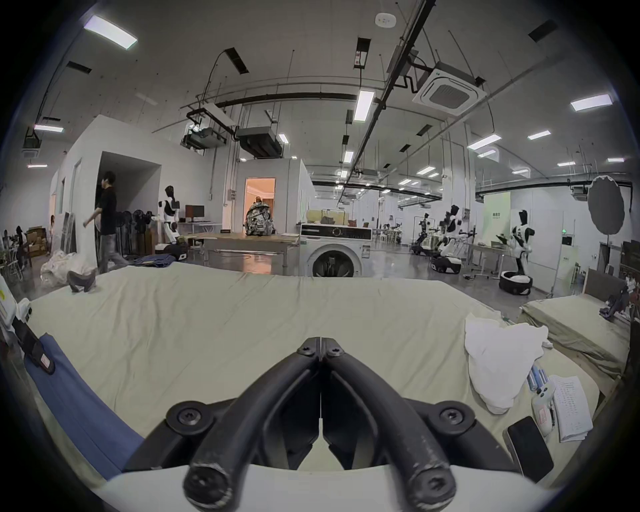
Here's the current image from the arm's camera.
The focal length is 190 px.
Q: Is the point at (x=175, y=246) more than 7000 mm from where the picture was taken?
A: nope
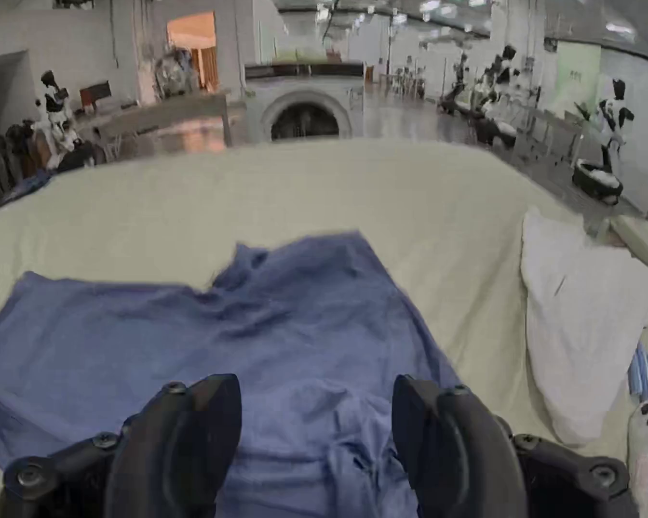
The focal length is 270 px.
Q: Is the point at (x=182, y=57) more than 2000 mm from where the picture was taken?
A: nope
